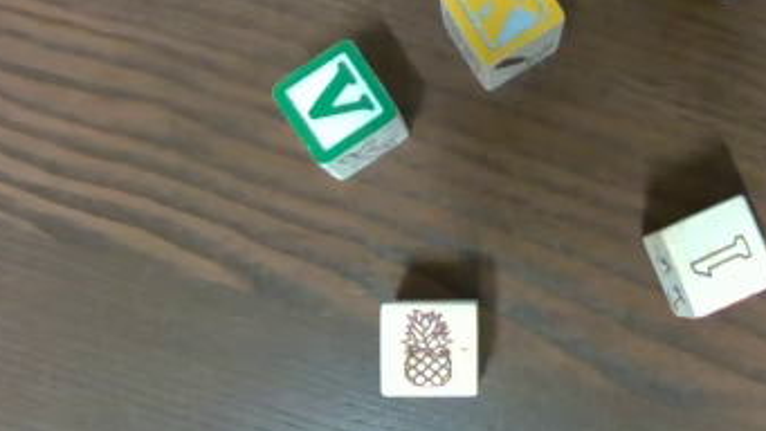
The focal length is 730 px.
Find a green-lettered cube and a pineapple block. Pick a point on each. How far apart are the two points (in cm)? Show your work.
Green-lettered cube: pixel (335, 102), depth ≈ 22.8 cm
Pineapple block: pixel (425, 326), depth ≈ 22.8 cm
Gap in the image plane ≈ 7.6 cm
Depth gap = 22.8 - 22.8 = 0.0 cm
Total distance = √(gap in the image plane² + depth gap²) = √(7.6² + 0.0²) = 7.6 cm
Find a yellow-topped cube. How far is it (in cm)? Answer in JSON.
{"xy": [504, 19], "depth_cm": 22.8}
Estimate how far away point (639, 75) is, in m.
0.26
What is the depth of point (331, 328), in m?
0.26
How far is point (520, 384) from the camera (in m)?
0.26
